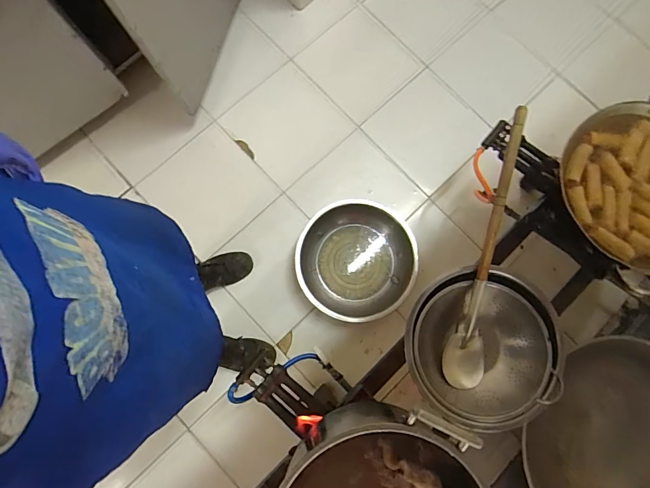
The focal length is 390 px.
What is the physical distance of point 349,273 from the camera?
1.384m

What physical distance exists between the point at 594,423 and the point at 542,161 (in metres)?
0.852

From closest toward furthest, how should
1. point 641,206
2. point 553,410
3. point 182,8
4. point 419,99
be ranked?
1. point 641,206
2. point 182,8
3. point 553,410
4. point 419,99

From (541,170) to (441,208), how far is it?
15.43 inches

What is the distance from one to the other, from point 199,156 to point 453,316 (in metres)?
1.038

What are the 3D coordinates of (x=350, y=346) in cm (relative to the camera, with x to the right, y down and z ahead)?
(8.9, 35.2, 134.8)

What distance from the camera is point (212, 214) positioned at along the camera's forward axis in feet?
4.668

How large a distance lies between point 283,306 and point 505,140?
0.895m

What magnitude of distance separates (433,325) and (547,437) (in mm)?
657

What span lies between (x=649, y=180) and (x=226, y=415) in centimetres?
140.4

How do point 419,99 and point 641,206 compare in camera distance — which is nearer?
point 641,206

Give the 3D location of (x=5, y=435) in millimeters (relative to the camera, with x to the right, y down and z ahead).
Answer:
(-202, 122, 261)

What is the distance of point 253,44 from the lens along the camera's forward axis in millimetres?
1520

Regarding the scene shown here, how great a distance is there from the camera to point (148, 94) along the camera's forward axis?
1.366 meters

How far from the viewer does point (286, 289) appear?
1.382m

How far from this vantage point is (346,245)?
1.400 meters

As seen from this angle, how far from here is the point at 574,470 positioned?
1201 mm

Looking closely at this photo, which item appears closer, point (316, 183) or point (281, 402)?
point (281, 402)

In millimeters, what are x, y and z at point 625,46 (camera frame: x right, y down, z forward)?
(1183, -775, 1465)

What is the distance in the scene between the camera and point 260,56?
5.029ft

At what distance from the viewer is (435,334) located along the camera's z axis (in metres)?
1.051

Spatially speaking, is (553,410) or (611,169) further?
(553,410)

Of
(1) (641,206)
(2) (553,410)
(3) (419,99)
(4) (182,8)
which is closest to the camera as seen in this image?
(1) (641,206)
